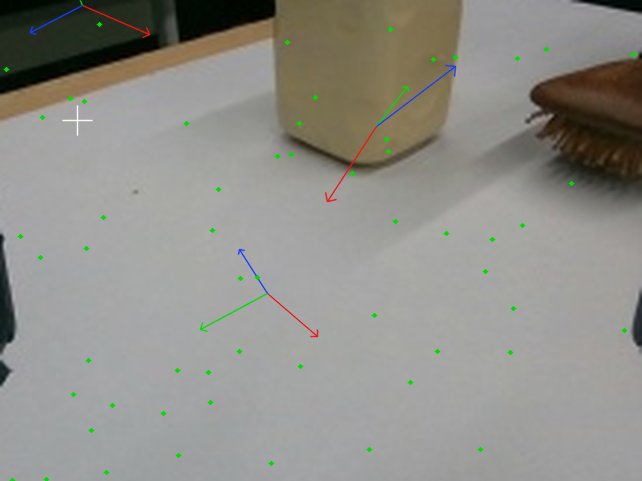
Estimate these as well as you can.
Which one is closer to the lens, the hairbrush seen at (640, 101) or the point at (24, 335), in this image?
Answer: the point at (24, 335)
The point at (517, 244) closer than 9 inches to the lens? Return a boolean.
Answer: false
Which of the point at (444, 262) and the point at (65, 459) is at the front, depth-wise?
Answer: the point at (65, 459)
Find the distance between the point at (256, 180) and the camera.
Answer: 13.5 inches
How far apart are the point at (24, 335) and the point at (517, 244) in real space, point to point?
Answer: 8.5 inches
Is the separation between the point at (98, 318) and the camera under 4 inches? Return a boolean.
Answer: false
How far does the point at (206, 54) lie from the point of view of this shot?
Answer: 22.1 inches
